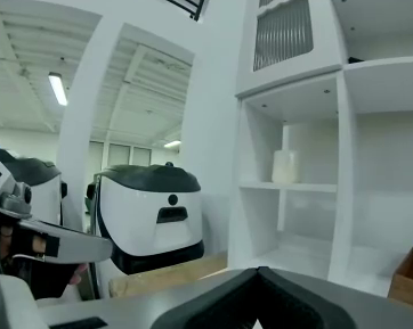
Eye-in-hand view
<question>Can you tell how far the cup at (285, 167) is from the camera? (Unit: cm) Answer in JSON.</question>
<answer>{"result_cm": 41.1}</answer>
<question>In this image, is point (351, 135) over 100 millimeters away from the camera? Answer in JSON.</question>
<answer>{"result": true}</answer>
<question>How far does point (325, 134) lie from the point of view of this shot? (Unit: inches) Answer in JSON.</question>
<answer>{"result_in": 20.1}</answer>
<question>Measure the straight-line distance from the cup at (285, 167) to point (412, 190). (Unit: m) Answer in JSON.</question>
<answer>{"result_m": 0.393}</answer>
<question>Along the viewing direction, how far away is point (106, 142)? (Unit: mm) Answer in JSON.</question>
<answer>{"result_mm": 5835}</answer>
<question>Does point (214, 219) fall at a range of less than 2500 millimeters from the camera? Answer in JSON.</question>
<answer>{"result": true}</answer>
